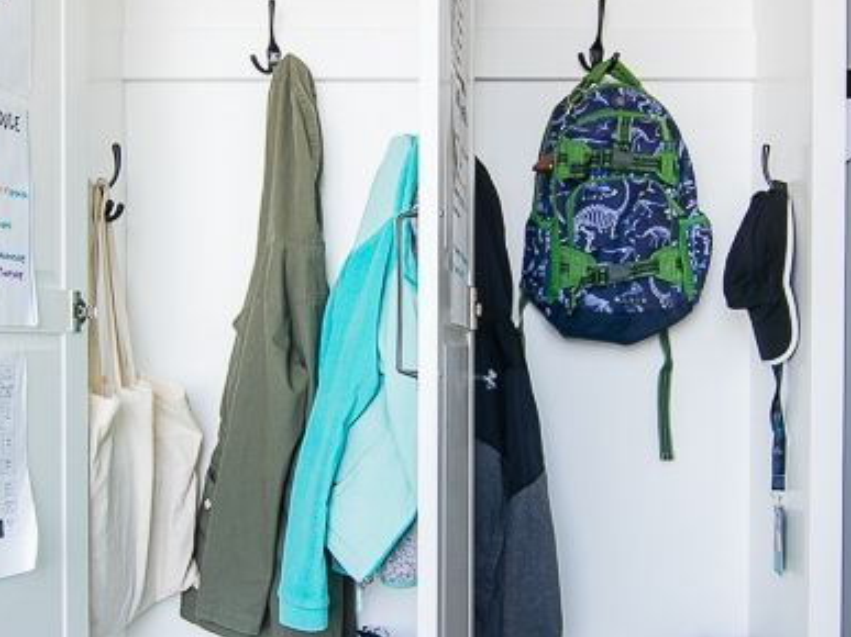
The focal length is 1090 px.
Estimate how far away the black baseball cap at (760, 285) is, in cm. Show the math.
Edges: (767, 182), (774, 369)
Real span ≈ 30.4 cm
Span in pixels = √((774 - 767)² + (369 - 182)²) = 187 px
Depth = focal length × real span / span in pixels = 1090 × 30.4 / 187 = 177.2 cm
